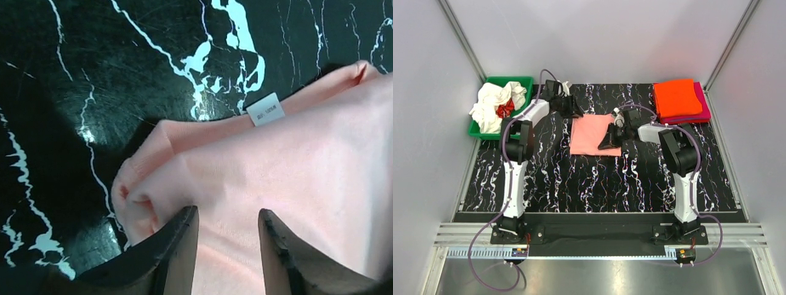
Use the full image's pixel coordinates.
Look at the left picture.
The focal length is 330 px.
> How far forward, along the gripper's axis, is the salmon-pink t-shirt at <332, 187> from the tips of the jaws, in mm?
44
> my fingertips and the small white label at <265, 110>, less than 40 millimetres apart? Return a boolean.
false
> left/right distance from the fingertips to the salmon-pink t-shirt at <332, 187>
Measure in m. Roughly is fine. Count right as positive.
0.06
